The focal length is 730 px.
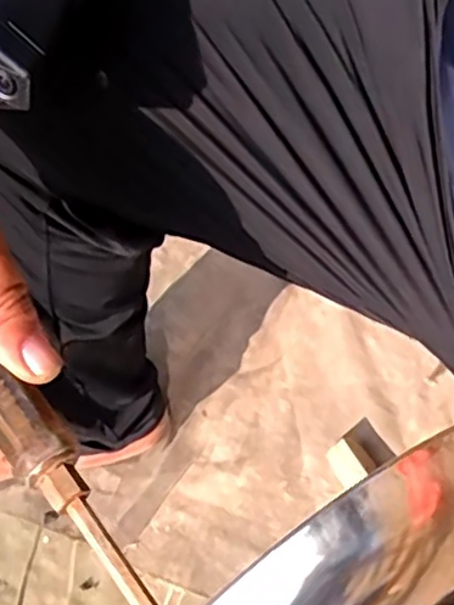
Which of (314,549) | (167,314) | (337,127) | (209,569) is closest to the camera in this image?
(314,549)

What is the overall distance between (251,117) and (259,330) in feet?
1.565

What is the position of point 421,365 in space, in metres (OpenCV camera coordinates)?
(0.208, 0.069, 0.795)

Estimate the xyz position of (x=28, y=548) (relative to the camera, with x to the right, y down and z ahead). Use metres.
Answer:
(-0.181, 0.225, 0.647)

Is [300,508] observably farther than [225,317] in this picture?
No

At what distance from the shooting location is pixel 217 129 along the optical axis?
0.353 metres

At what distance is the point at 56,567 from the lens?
2.104ft

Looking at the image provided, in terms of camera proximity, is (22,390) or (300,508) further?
(300,508)

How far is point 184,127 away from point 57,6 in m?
0.099

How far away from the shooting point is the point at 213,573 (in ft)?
2.105

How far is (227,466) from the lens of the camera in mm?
691

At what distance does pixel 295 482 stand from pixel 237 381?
0.447 feet

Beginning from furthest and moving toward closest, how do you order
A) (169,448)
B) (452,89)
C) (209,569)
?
(169,448), (209,569), (452,89)

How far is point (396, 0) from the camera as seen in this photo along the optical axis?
365 millimetres

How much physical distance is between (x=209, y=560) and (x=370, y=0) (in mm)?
478

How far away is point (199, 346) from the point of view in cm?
81.0

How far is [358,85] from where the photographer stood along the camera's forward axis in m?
0.359

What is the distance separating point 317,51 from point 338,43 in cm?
1.2

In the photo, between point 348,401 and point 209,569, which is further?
point 348,401

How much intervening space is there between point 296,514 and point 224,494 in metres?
0.069

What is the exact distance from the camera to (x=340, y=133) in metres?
0.356

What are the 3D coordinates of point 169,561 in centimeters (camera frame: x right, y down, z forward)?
(-5.2, 23.6, 64.9)

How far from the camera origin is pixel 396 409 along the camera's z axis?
2.471 feet
